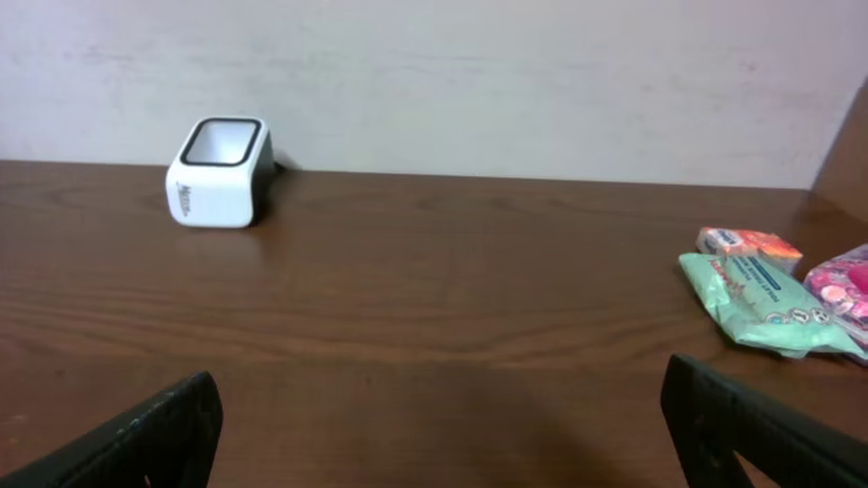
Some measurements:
Should the end effector go left or right so it's aligned with the pale green wipes packet?
Answer: Right, I think.
In the direction the gripper is pointing, how far off is the pale green wipes packet?
Answer: About 20.2cm along the axis.
